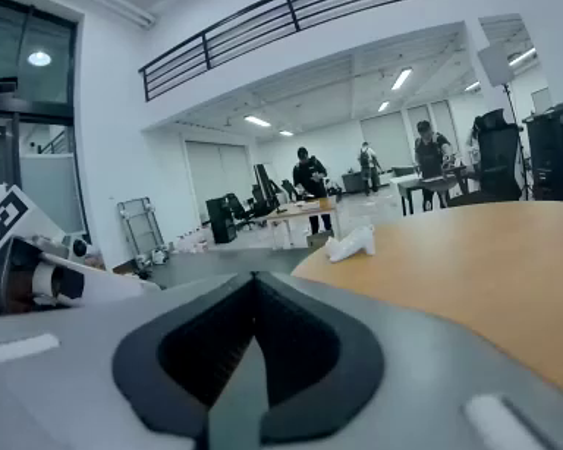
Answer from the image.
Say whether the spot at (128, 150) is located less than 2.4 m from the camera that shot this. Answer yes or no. no
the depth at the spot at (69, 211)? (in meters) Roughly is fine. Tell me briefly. About 2.6 m from the camera.
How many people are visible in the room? Three people
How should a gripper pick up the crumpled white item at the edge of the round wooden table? Close the jaws gently around its raised part and lift it straight up off the table.
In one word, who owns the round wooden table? Unknown
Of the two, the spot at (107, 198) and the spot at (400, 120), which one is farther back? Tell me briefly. The spot at (400, 120) is further away.
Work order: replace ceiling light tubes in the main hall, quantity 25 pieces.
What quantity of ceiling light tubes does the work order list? 25 pieces
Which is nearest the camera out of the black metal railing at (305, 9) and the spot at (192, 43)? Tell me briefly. It's the black metal railing at (305, 9).
